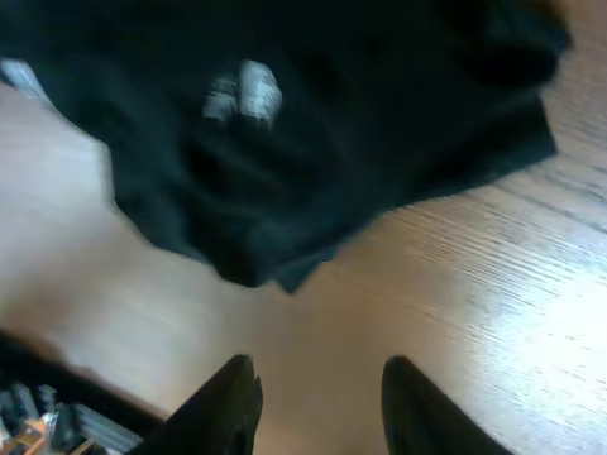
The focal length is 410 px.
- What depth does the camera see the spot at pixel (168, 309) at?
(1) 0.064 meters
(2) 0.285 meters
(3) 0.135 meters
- 2
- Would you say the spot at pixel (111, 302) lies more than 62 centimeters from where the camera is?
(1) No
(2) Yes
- 1
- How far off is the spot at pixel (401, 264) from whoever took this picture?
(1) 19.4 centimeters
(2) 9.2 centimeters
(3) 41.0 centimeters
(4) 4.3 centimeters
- 1
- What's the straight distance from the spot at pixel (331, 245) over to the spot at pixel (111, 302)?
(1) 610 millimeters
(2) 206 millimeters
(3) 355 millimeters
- 2
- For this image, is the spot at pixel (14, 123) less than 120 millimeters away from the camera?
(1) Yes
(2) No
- 2
